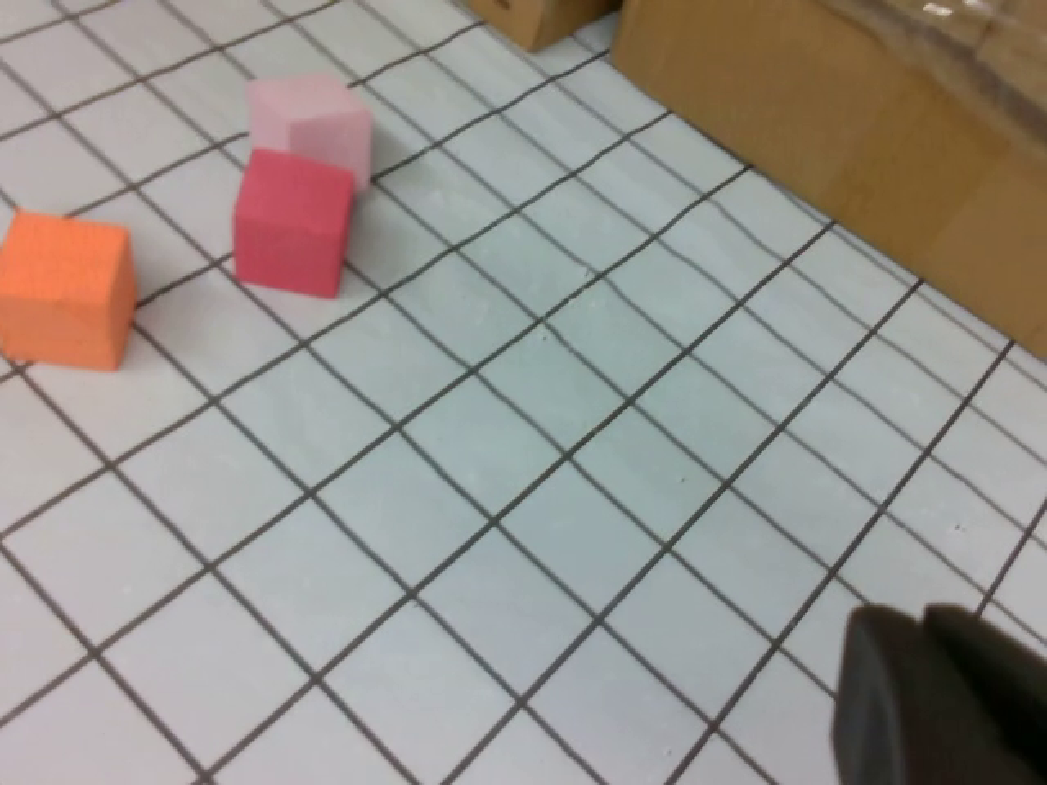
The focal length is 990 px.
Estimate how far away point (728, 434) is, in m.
0.383
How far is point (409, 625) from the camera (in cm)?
30.7
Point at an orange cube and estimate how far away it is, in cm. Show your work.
Position in the image: (66, 291)
Edges: (57, 365), (75, 219)
Size in the image = sqrt((75 - 57)^2 + (365 - 219)^2) = 147 px
Actual size: about 4.8 cm
Depth = focal length * actual size / size in the image = 990 * 4.8 / 147 = 32.3 cm
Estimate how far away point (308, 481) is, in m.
0.327
